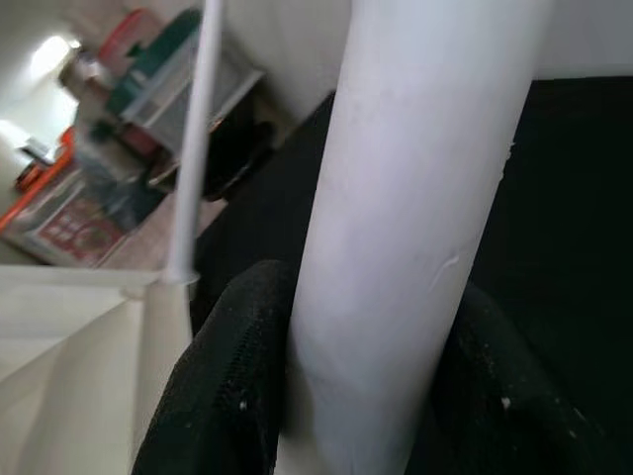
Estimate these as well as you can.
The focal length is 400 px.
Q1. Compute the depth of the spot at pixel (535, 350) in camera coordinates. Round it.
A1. approximately 6 cm

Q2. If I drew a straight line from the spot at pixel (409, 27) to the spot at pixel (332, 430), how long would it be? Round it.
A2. approximately 7 cm

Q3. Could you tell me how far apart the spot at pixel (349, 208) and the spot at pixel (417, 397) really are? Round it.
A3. approximately 4 cm

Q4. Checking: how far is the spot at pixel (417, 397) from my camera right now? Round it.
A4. approximately 7 cm

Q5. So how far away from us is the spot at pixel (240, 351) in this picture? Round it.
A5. approximately 6 cm

